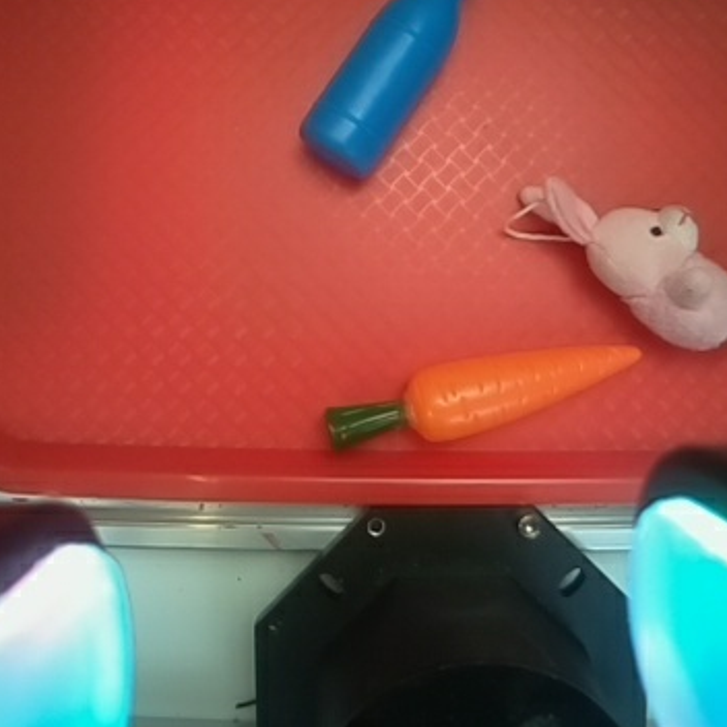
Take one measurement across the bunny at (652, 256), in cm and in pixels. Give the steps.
True size ≈ 3.8 cm
Edge pixels: (620, 296), (688, 213)
Size in the image = √((688 - 620)² + (296 - 213)²) = 107 px
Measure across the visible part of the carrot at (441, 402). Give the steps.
True size ≈ 11.7 cm
Edge pixels: (327, 425), (631, 365)
Size in the image = √((631 - 327)² + (425 - 365)²) = 310 px
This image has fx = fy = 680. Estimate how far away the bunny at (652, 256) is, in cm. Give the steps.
Distance = focal length · true size / size in the image = 680 · 3.8 / 107 = 24.1 cm
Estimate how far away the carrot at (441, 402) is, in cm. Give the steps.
Distance = focal length · true size / size in the image = 680 · 11.7 / 310 = 25.7 cm
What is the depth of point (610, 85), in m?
0.28
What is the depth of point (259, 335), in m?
0.27
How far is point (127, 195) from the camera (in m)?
0.27
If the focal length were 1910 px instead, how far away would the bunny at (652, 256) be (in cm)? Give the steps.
Distance = focal length · true size / size in the image = 1910 · 3.8 / 107 = 67.8 cm
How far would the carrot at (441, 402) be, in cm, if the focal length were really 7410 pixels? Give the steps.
Distance = focal length · true size / size in the image = 7410 · 11.7 / 310 = 279.7 cm
